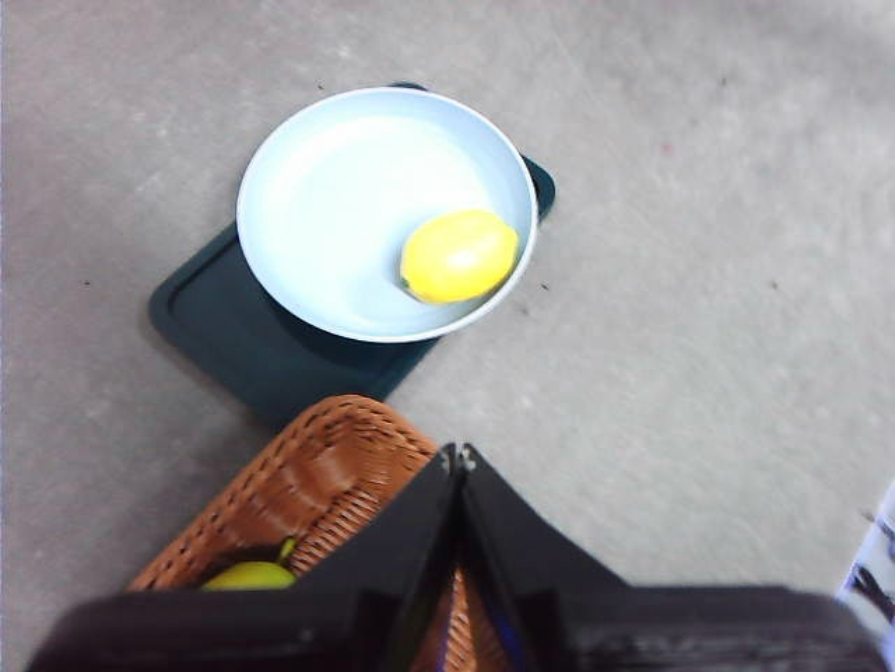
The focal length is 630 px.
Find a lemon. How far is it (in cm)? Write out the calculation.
Location: (457, 255)
Edges: (401, 262), (517, 248)
Span in the image = sqrt((517 - 401)**2 + (262 - 248)**2) = 117 px
Actual span ~ 7.5 cm
Depth = focal length * actual span / span in the image = 630 * 7.5 / 117 = 40.4 cm
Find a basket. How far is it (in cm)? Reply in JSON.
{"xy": [343, 458], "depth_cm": 36.5}
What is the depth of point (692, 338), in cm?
44.1
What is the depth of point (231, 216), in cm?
46.3
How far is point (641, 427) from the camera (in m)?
0.414
